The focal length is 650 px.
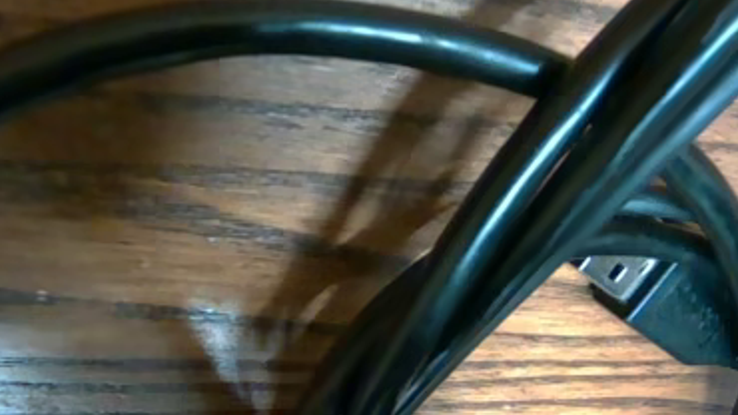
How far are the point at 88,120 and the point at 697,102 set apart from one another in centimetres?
6.0

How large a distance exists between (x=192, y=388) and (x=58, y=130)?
0.04m

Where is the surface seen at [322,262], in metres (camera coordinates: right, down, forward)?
(-0.006, 0.007, 0.080)

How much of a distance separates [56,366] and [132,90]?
34mm

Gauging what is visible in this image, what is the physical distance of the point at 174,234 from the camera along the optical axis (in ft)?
0.24

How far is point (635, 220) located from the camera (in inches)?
3.45

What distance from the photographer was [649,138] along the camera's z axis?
0.220ft

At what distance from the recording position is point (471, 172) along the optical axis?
0.08m

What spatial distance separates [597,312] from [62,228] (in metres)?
0.08

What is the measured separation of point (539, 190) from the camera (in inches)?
2.81

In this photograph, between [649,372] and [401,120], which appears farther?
[649,372]

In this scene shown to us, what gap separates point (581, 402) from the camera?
0.359 ft

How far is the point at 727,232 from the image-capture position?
0.283ft

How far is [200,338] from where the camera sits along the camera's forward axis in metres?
0.08

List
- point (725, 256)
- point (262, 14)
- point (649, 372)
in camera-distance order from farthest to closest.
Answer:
1. point (649, 372)
2. point (725, 256)
3. point (262, 14)

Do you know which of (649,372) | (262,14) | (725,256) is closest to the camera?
(262,14)

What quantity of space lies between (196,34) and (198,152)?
1.3 cm

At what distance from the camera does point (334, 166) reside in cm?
7.5

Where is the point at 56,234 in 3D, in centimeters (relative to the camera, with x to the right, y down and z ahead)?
(-3.3, 0.3, 6.8)

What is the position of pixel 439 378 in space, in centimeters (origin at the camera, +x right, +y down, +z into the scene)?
(0.9, 2.2, 8.1)
